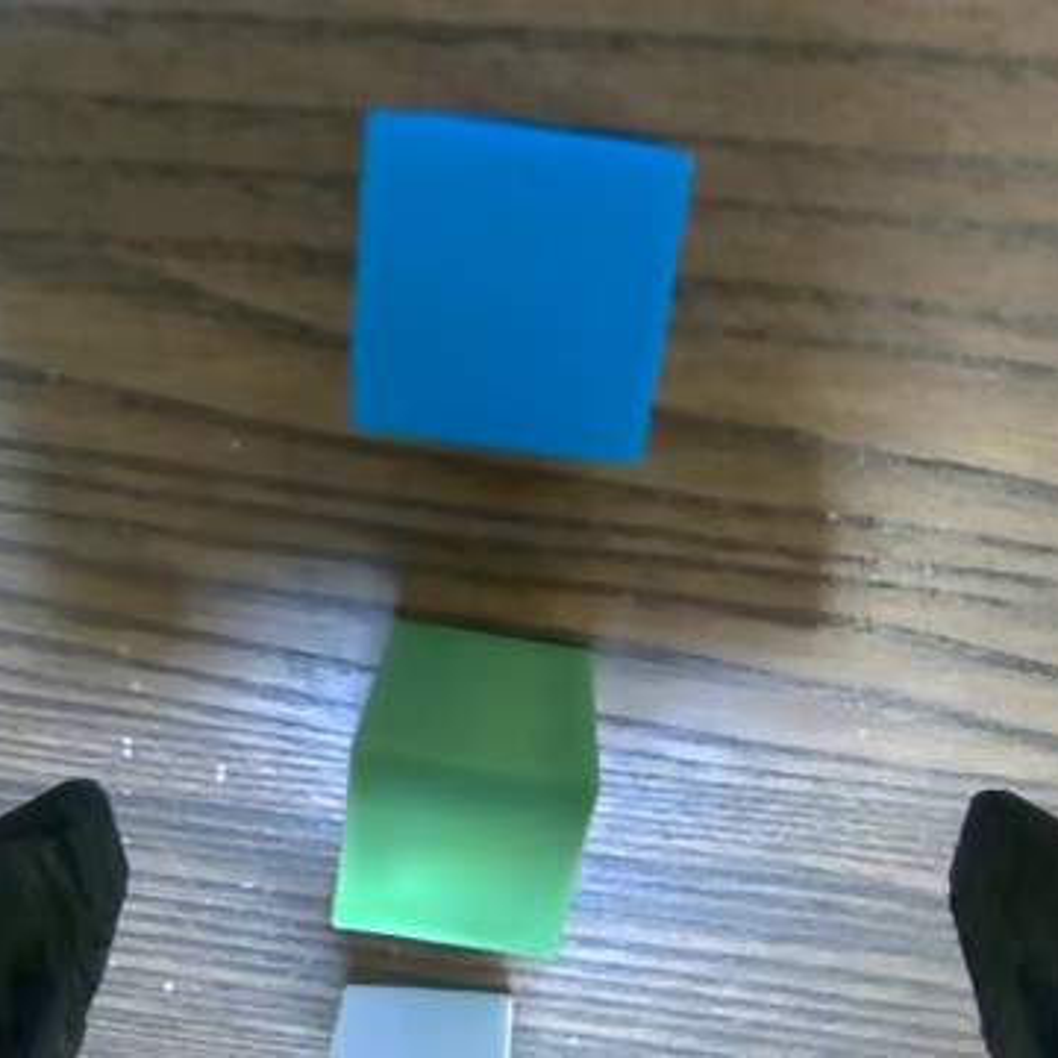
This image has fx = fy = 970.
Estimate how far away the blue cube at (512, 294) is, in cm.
7.9
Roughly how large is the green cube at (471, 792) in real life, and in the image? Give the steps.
Real size ≈ 3.5 cm
Edges: (449, 942), (495, 636)
Apparent size = √((495 - 449)² + (942 - 636)²) = 309 px
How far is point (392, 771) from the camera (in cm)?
9.9
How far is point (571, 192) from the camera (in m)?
0.077
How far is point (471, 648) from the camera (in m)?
0.118
